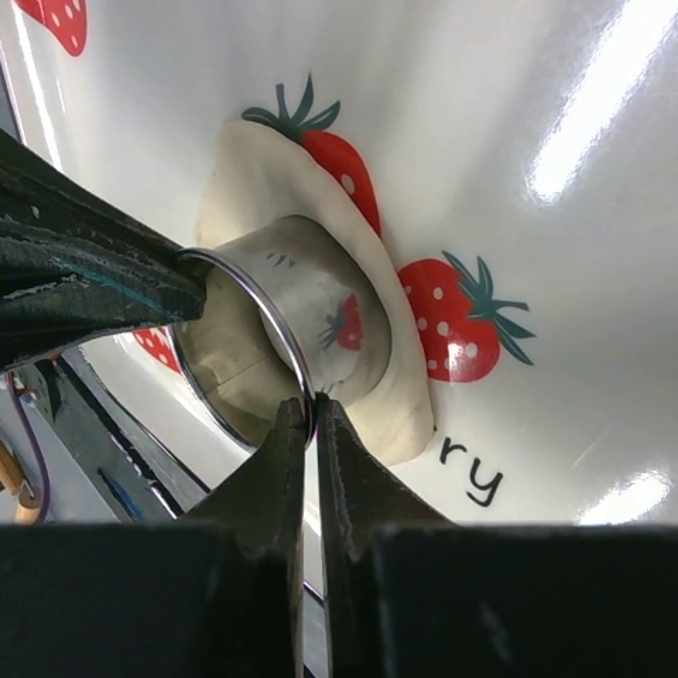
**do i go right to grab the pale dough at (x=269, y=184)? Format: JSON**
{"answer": false}

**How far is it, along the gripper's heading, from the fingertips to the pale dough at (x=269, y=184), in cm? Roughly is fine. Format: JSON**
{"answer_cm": 6}

